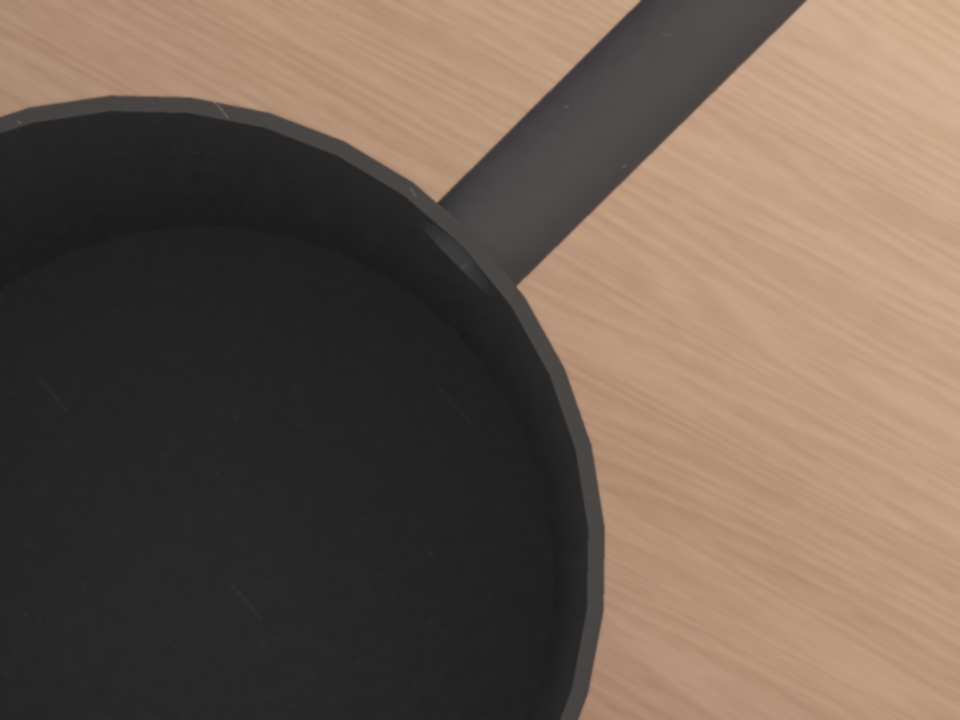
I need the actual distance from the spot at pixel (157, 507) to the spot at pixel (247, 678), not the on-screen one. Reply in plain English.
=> The real-world distance between the spot at pixel (157, 507) and the spot at pixel (247, 678) is approximately 43mm.
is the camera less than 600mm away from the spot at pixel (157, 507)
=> Yes
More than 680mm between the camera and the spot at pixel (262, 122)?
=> No
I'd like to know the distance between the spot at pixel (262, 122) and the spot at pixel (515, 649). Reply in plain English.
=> Measured point to point, the spot at pixel (262, 122) and the spot at pixel (515, 649) are 141mm apart.
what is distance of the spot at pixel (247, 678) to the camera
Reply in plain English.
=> The distance from the camera to the spot at pixel (247, 678) comes out to 445mm.
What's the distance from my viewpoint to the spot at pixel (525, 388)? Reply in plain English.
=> The distance from the camera to the spot at pixel (525, 388) comes out to 408mm.
